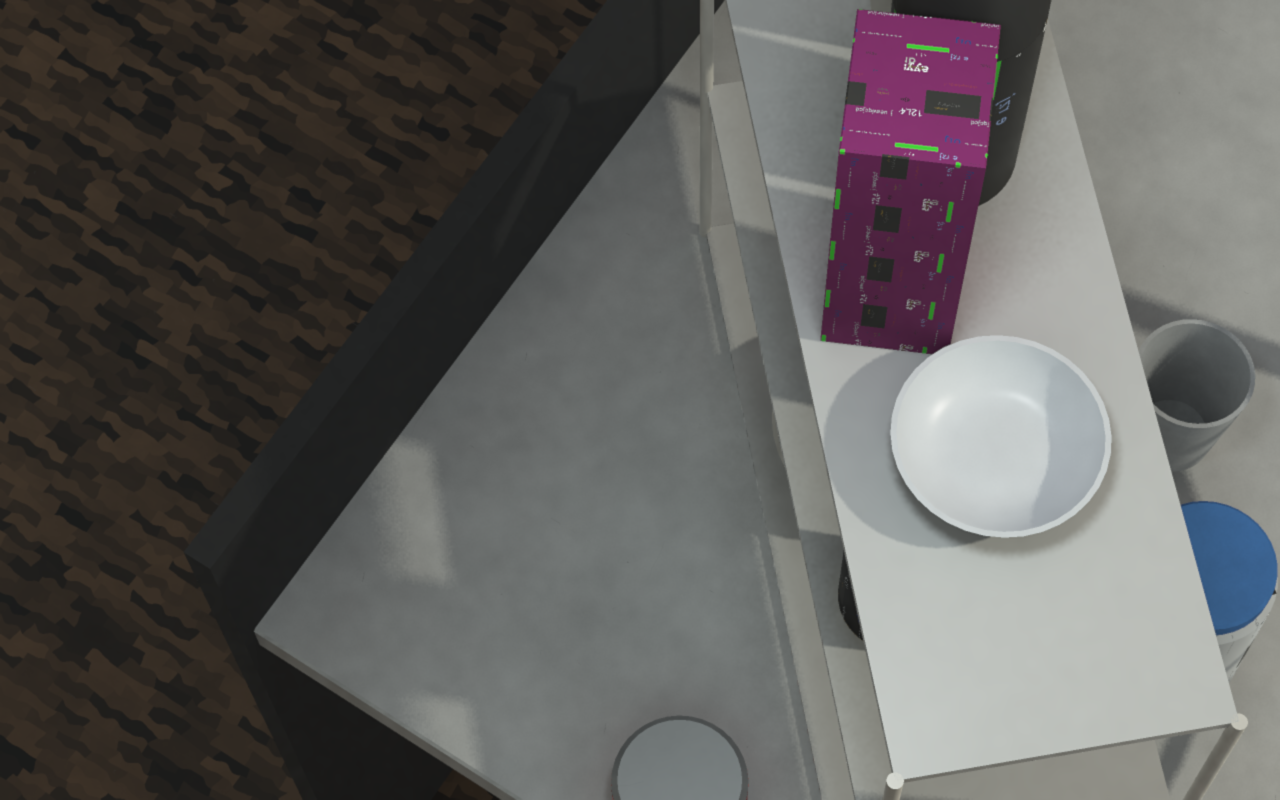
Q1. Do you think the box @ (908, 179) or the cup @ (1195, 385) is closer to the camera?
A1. the box

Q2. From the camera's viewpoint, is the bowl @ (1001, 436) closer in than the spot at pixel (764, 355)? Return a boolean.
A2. true

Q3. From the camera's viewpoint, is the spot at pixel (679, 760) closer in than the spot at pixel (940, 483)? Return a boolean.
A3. false

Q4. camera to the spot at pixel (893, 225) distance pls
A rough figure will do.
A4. approximately 4 feet

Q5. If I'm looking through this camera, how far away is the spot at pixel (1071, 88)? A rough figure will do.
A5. approximately 6 feet

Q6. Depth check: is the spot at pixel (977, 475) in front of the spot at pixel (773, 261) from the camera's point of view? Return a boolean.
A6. true

